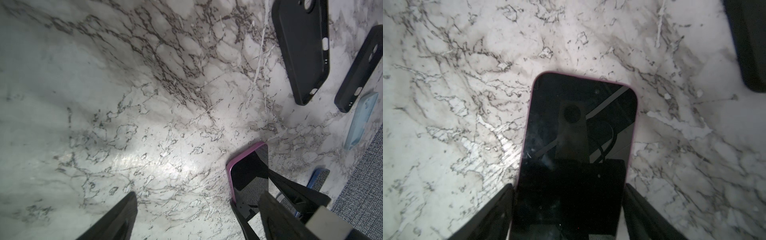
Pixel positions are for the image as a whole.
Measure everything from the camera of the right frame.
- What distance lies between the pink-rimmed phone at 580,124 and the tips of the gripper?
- Approximately 46 mm
